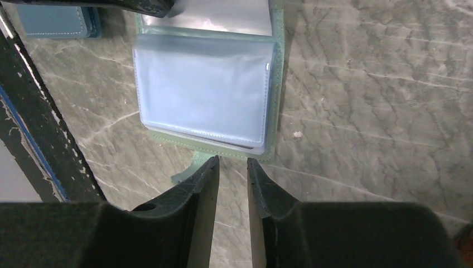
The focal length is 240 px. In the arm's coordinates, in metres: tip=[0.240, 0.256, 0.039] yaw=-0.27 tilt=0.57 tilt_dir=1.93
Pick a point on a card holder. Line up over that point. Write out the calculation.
Card holder: pixel (49, 22)
Spot straight below the gripper: (242, 149)
Gap right in the image ≈ -0.134 m
Gap up in the image ≈ 0.081 m
Image right, in the arm's axes = (cos(yaw), sin(yaw)) = (cos(-0.27), sin(-0.27)) = (0.964, -0.267)
Image up, in the arm's axes = (-sin(yaw), cos(yaw)) = (0.267, 0.964)
Move = gap right × image right + gap up × image up = -0.134 × (0.964, -0.267) + 0.081 × (0.267, 0.964) = (-0.108, 0.114) m
Target = tip + move = (0.240, 0.256) + (-0.108, 0.114) = (0.132, 0.370) m
Length of the move = √((-0.108)² + 0.114²) = 0.157 m
Lined up before moving (within 0.02 m)? 0.157 ≥ 0.02, so no
